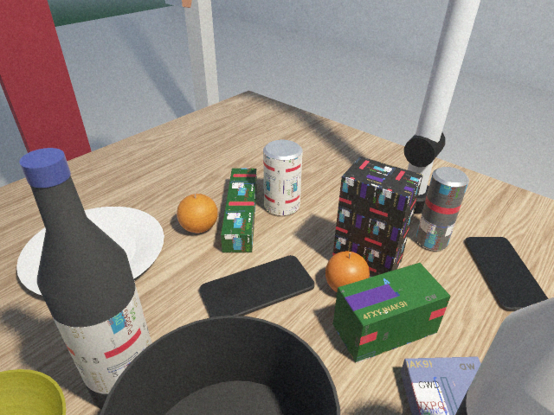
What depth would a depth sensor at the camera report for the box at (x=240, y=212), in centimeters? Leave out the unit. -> 70.4
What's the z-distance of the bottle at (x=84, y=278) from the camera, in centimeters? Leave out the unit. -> 36.1
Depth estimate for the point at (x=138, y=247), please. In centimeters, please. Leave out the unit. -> 68.2
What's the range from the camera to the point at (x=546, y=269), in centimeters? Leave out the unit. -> 65.0
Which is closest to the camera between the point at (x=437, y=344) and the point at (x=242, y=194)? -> point at (x=437, y=344)
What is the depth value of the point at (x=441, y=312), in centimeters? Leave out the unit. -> 52.6
